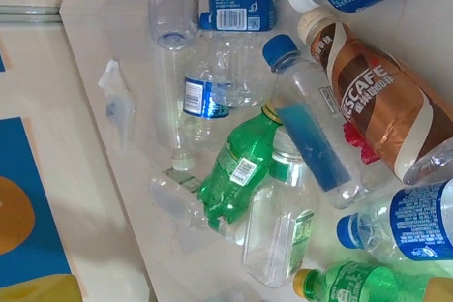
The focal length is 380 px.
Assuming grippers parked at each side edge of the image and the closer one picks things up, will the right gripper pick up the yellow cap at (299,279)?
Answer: yes
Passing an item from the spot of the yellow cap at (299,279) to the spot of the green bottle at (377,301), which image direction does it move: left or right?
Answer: right
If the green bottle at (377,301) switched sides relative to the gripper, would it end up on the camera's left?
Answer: yes
